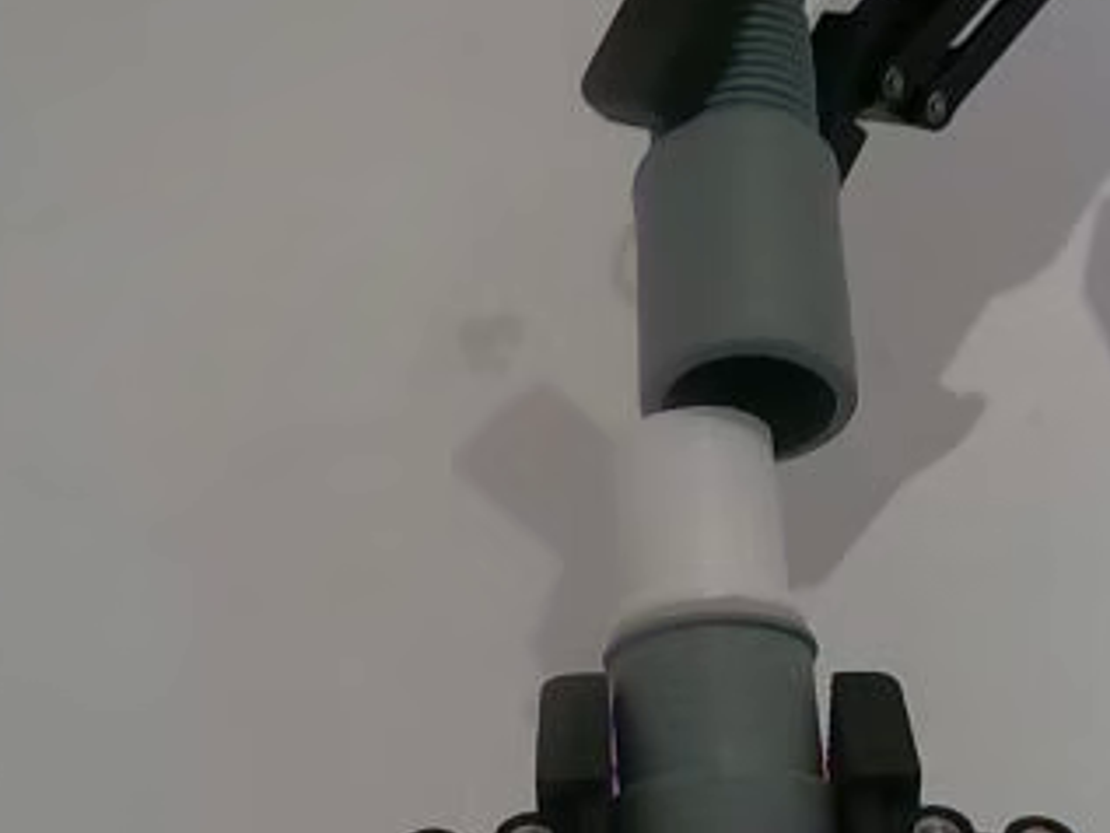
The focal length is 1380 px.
<question>Planning a pinch grasp: is the white-tipped pipe seen at (695, 474) narrower than the 5 centimeters finger gap? Write 1 for yes and 0 for no.</question>
<answer>1</answer>
<question>What distance separates the white-tipped pipe seen at (695, 474) from the camera?</question>
<answer>about 17.7 centimeters</answer>
